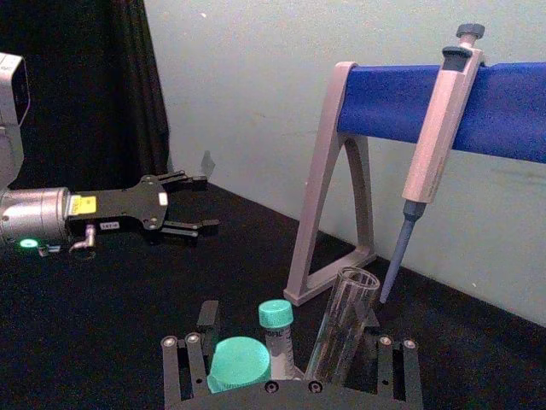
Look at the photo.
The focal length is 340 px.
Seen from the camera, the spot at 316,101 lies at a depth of 53 cm.
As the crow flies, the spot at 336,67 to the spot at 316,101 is 18 cm.
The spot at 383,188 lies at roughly 48 cm from the camera.
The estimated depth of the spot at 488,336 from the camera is 35 cm.
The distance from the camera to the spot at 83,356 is 33 cm.
